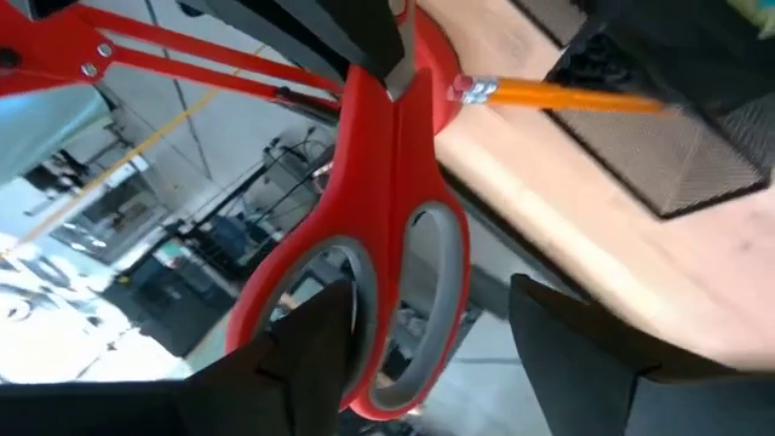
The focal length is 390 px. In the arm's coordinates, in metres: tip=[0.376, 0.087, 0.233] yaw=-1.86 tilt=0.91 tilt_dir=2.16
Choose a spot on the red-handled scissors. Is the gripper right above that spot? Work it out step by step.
Red-handled scissors: at (388, 230)
Where the gripper would land: (426, 290)
Error right in the picture ≈ -0.014 m
Error up in the picture ≈ 0.016 m
Picture right, in the arm's axes = (cos(yaw), sin(yaw)) = (cos(-1.86), sin(-1.86)) = (-0.285, -0.958)
Picture up, in the arm's axes = (-sin(yaw), cos(yaw)) = (0.958, -0.285)
Move = error right × picture right + error up × picture up = -0.014 × (-0.285, -0.958) + 0.016 × (0.958, -0.285) = (0.019, 0.009) m
New position = tip + move = (0.376, 0.087) + (0.019, 0.009) = (0.395, 0.096) m
Distance to move = √(0.019² + 0.009²) = 0.021 m
Lined up (within 0.02 m)? 0.021 ≥ 0.02, so no
